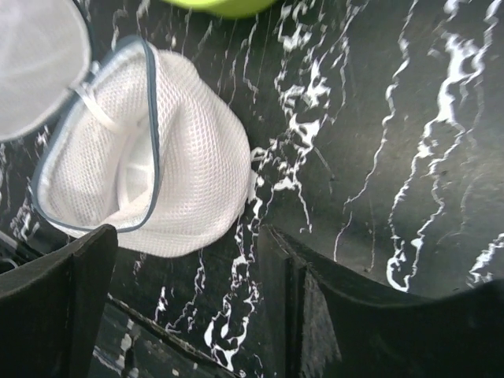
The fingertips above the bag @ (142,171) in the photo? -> no
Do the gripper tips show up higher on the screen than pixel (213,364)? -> yes
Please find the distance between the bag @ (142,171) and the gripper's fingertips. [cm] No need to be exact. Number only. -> 21
